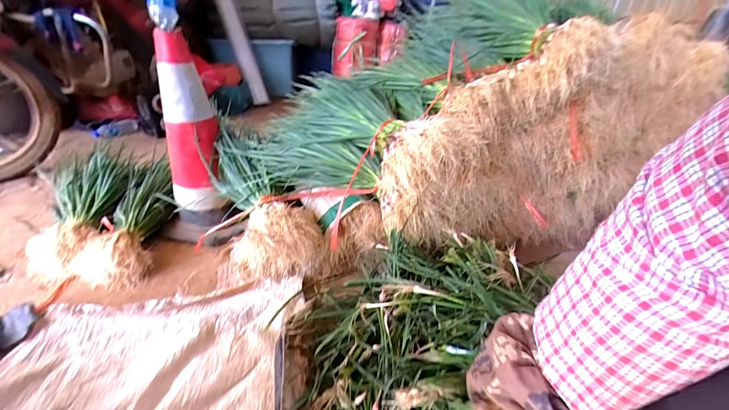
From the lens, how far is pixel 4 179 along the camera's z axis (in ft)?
3.80

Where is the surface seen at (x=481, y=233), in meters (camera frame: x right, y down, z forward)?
(0.318, 0.076, 0.880)

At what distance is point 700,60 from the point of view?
29.68 inches

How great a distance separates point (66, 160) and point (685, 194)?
4.734 ft

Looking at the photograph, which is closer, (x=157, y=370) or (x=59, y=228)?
(x=157, y=370)

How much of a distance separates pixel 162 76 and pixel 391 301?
0.77 m

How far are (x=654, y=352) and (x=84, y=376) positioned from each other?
852 mm

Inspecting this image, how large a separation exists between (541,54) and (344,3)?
1122 millimetres

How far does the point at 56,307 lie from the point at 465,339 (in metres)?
0.86

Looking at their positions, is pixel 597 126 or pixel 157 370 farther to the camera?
pixel 597 126

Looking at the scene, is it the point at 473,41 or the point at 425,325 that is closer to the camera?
the point at 425,325

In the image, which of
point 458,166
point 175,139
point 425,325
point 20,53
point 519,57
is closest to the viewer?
point 425,325

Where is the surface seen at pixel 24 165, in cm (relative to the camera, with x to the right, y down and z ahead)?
(-125.0, -14.4, 119.3)

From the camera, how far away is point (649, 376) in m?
0.19

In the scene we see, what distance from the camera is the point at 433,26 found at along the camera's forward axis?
2.963 feet

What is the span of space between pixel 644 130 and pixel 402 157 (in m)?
0.66

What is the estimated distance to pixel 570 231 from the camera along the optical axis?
3.172 ft

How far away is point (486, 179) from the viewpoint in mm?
775

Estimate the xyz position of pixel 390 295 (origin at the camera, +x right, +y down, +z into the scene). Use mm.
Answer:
(49, 168, 602)

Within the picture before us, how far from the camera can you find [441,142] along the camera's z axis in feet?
2.22

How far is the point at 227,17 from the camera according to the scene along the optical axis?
1.76 meters

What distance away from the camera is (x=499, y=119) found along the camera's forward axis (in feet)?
2.46

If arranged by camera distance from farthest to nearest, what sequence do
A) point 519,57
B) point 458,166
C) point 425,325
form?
point 519,57, point 458,166, point 425,325
